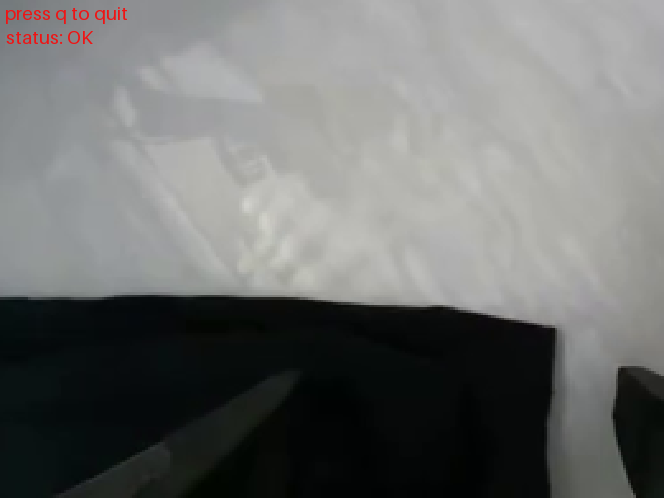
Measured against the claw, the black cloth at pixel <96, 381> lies left.
